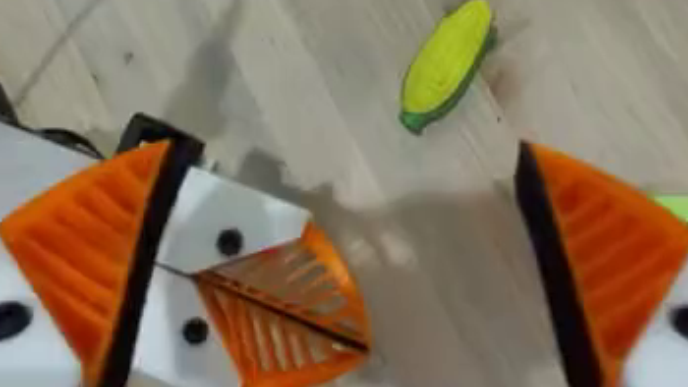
Range to the surface at x=622, y=107, in cm?

45.1 cm

Is the surface at x=521, y=105 at less than 60 cm from the camera? Return a boolean.

true

What is the distance between the surface at x=466, y=34 and the surface at x=521, y=105, measured point to point, in cm?

6.0 cm

is the surface at x=427, y=364 closer than 80 cm to the camera
Return a boolean.

true

Taking 18 cm as the threshold, is the surface at x=466, y=34 beyond it from the camera? Return a boolean.

true

What depth does the camera see the surface at x=604, y=258 at, in cm?

11.8 cm

Does the surface at x=423, y=175 fall at a range of less than 61 cm from the camera? Return a boolean.

true

